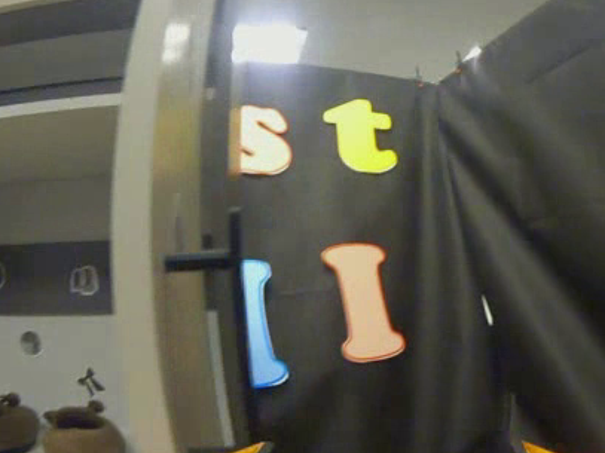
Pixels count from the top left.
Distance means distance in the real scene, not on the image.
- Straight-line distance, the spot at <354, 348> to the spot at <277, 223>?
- Estimated: 14.6 inches.
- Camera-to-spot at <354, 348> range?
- 41.5 inches.
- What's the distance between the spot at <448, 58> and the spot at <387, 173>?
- approx 24.9 inches
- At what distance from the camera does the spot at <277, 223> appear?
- It's roughly 43.6 inches from the lens.
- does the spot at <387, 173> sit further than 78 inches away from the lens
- no
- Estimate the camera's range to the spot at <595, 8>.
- Its depth is about 34.0 inches.
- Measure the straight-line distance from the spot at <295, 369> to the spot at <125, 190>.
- I get 36.0 inches.
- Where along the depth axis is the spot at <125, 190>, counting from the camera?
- 6.7 inches or so.
